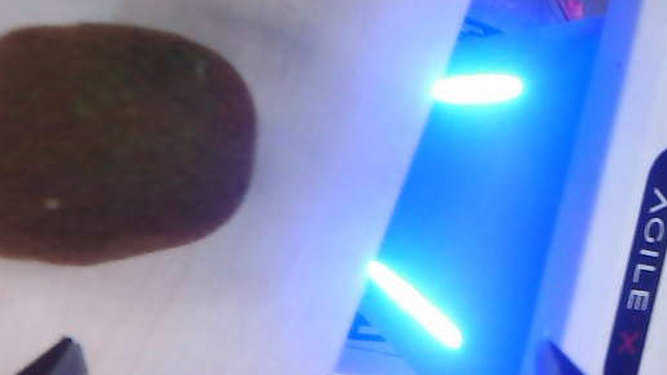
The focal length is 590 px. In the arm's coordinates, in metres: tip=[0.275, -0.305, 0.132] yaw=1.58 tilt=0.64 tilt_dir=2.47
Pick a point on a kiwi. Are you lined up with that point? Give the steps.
Kiwi: at (96, 143)
Where the gripper would land if lowered vertically: (193, 221)
Offset right in the picture ≈ -0.030 m
Offset up in the picture ≈ 0.029 m
Picture right, in the arm's axes = (cos(yaw), sin(yaw)) = (cos(1.58), sin(1.58)) = (-0.009, 1.000)
Picture up, in the arm's axes = (-sin(yaw), cos(yaw)) = (-1.000, -0.009)
Move = offset right × picture right + offset up × picture up = -0.030 × (-0.009, 1.000) + 0.029 × (-1.000, -0.009) = (-0.029, -0.030) m
New position = tip + move = (0.275, -0.305) + (-0.029, -0.030) = (0.246, -0.335) m
Distance to move = √((-0.029)² + (-0.030)²) = 0.042 m
Lined up (within 0.02 m)? 0.042 ≥ 0.02, so no
